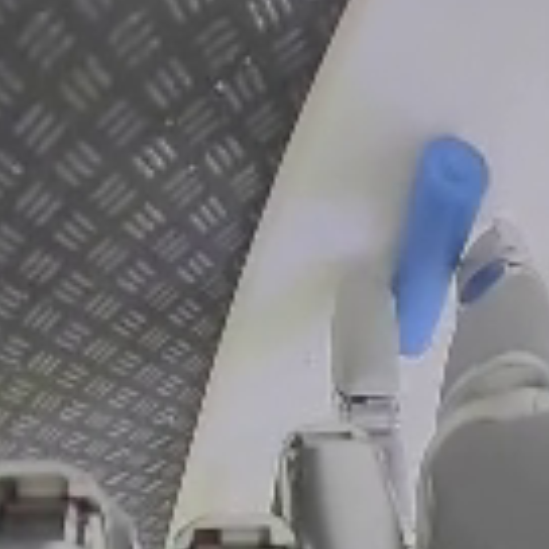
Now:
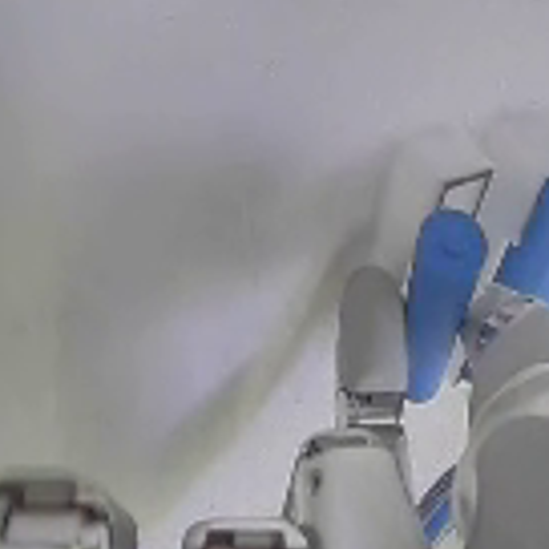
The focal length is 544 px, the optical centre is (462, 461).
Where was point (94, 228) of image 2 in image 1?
[535, 82]
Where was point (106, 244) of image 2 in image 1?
[530, 96]
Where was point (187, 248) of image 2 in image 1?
out of view
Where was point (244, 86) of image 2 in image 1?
out of view
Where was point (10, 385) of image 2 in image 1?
[435, 135]
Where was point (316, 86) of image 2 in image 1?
out of view
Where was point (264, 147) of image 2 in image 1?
out of view
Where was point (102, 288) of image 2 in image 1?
[510, 121]
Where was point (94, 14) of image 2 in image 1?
out of view
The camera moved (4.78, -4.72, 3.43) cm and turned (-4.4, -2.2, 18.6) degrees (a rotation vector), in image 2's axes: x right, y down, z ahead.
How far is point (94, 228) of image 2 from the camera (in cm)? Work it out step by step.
Match in image 1: (535, 82)
Lens distortion: too large to triangulate
Depth ≈ 6.3 cm
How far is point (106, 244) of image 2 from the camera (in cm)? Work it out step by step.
Match in image 1: (530, 96)
Lens distortion: too large to triangulate
Depth ≈ 6.6 cm
